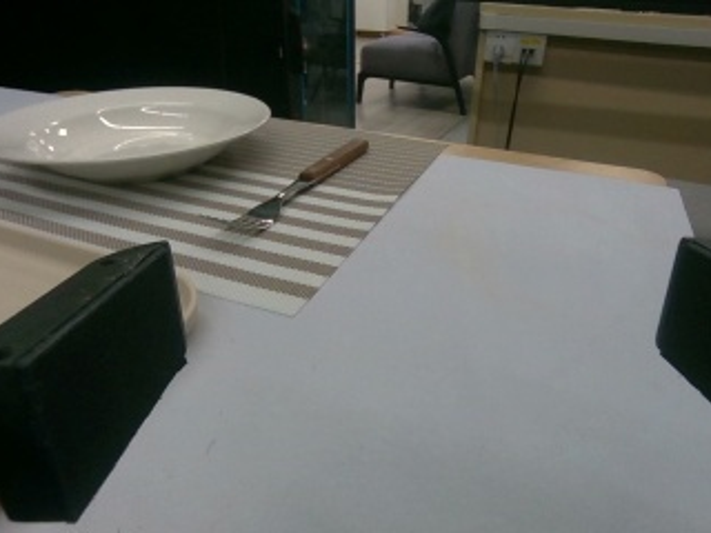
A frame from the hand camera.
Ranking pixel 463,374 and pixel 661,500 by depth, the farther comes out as pixel 463,374.
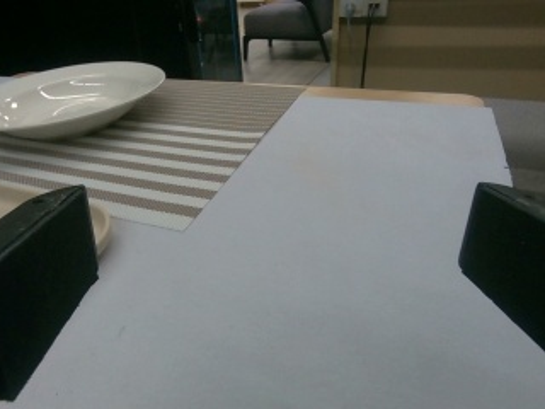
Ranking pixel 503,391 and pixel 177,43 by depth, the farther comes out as pixel 177,43.
